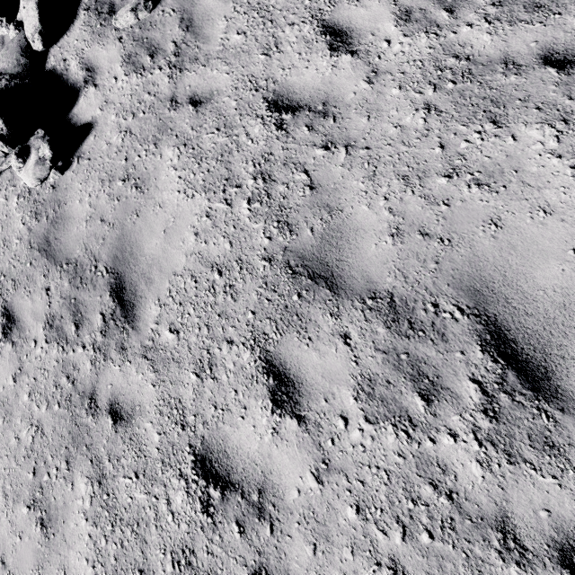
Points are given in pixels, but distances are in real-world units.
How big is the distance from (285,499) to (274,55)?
509 centimetres

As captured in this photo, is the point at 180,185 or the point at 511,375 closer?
the point at 511,375

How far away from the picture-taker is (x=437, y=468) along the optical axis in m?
2.25

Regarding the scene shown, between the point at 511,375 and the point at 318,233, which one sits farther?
the point at 318,233

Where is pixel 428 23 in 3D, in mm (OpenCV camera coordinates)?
(1597, -2995, 3266)

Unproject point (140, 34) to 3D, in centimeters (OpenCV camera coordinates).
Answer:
(-235, -405, 461)

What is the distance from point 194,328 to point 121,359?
3.44ft

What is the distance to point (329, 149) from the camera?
3.26 m

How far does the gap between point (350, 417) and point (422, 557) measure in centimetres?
105

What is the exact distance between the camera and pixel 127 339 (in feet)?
11.4

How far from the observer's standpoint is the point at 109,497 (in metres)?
3.05

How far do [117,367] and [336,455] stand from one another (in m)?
2.67

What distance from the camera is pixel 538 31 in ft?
9.51

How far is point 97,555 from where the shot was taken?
294 centimetres

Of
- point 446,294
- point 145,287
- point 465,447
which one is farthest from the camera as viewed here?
point 145,287

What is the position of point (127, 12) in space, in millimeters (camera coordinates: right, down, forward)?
(-2562, -4400, 4594)

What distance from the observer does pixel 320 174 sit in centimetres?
321

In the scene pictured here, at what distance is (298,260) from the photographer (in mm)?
3018

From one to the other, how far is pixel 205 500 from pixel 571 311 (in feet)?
11.6

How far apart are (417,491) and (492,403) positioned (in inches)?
35.6

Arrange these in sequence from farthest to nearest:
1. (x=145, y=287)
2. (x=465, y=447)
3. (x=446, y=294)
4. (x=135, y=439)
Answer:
(x=145, y=287), (x=135, y=439), (x=446, y=294), (x=465, y=447)

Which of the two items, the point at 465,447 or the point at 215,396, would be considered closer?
the point at 465,447

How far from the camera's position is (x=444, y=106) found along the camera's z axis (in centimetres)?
300
